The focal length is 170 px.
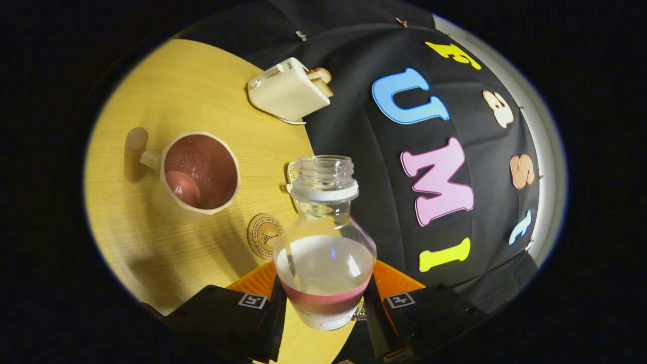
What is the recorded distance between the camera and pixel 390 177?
0.609 meters

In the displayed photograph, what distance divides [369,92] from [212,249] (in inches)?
30.01

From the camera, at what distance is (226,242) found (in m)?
0.186

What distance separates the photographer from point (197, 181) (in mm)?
153

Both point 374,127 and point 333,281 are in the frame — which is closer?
point 333,281

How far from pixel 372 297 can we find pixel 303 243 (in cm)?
6.0

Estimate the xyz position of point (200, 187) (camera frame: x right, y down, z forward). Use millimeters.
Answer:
(-151, -2, 155)

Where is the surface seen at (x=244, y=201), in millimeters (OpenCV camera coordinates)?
(-138, 24, 250)

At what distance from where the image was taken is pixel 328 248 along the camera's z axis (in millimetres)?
81

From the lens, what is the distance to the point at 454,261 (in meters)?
0.558

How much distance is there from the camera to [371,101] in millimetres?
575

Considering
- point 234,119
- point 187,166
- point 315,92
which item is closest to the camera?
point 187,166

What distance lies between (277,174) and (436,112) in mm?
664

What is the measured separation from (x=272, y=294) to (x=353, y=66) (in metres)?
0.882

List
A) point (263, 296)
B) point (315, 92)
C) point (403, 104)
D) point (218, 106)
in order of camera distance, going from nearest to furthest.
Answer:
1. point (263, 296)
2. point (218, 106)
3. point (315, 92)
4. point (403, 104)

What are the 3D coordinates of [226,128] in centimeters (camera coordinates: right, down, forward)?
(-20.1, -13.8, 26.5)

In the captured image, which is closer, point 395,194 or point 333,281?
point 333,281

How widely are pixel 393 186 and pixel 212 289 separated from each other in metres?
0.643

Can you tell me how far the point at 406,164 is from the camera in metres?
0.583

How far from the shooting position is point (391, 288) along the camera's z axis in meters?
0.080

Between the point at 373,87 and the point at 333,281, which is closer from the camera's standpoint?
the point at 333,281

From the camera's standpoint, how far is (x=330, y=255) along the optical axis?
0.263 ft
